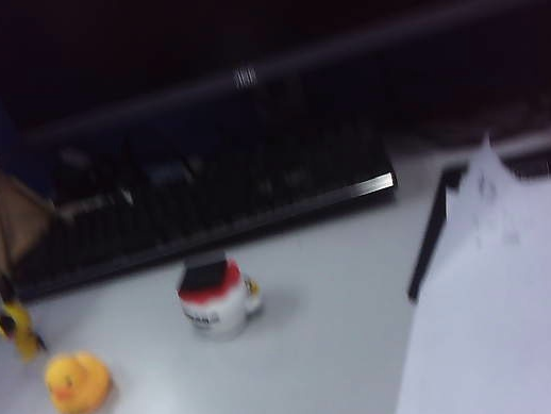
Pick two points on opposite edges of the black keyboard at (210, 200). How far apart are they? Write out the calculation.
Real span ≈ 43.1 cm
Edges: (28, 253), (384, 150)
Span in the image = √((384 − 28)² + (253 − 150)²) = 371 px
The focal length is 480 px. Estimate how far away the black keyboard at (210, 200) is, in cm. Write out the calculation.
Depth = focal length × real span ÷ span in the image = 480 × 43.1 ÷ 371 = 55.8 cm
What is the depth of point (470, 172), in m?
0.407
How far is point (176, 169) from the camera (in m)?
0.683
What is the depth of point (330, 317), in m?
0.367
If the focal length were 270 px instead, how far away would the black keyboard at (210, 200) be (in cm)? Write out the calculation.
Depth = focal length × real span ÷ span in the image = 270 × 43.1 ÷ 371 = 31.4 cm
